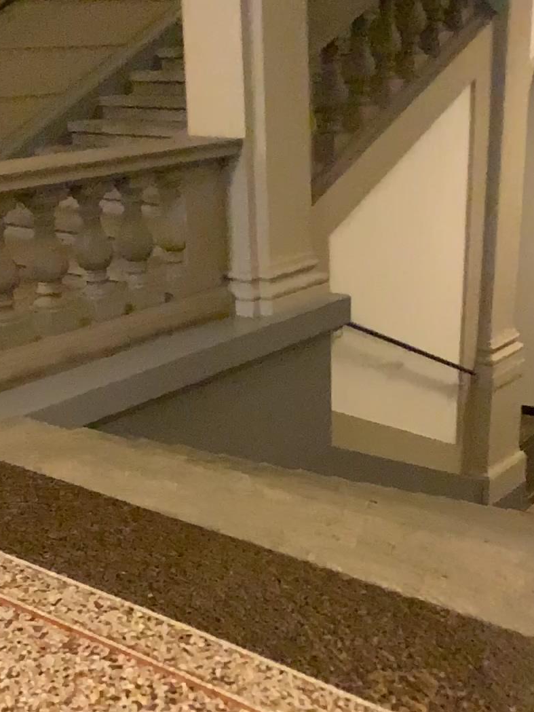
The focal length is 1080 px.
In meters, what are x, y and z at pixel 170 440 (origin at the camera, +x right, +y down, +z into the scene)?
(-0.41, 0.35, 4.51)

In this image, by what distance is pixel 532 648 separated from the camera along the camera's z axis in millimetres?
2516

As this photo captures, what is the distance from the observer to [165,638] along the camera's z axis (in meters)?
2.60

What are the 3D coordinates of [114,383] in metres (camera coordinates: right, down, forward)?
(-0.66, 0.12, 4.70)

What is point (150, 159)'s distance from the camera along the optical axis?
4.89 meters

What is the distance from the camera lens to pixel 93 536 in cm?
317

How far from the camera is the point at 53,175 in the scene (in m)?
4.55

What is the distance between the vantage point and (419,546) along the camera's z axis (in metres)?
3.04

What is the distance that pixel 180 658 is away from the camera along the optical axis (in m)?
2.51

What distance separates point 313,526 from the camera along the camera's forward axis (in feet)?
10.5

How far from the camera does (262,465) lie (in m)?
4.29
